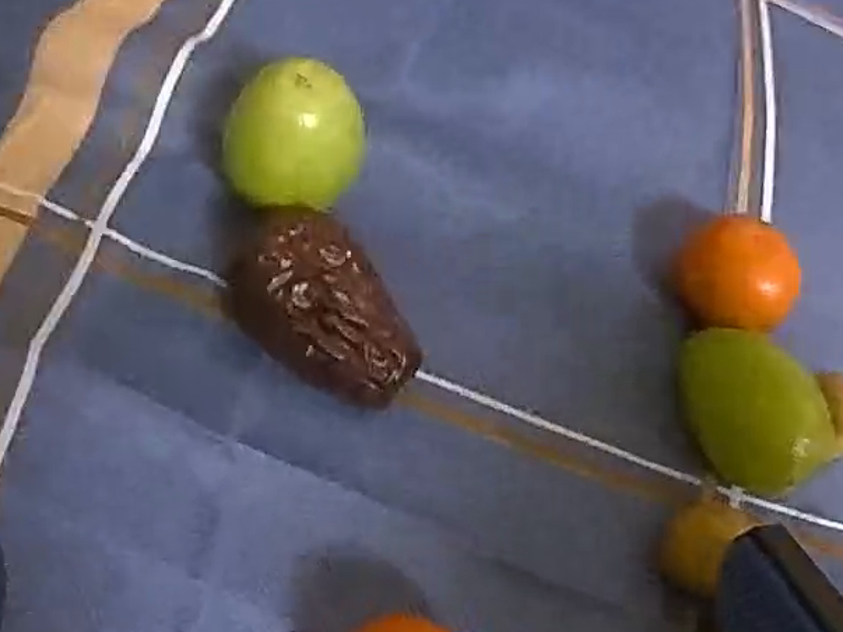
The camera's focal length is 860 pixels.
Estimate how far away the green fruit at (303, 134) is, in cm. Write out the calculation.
Physical size ≈ 3.9 cm
Opposite edges: (221, 132), (366, 137)
Size in the image = √((366 - 221)² + (137 - 132)²) = 145 px
Distance from the camera = focal length × physical size / size in the image = 860 × 3.9 / 145 = 23.1 cm
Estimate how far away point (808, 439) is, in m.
0.204
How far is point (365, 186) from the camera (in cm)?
25.7
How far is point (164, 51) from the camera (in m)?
0.272
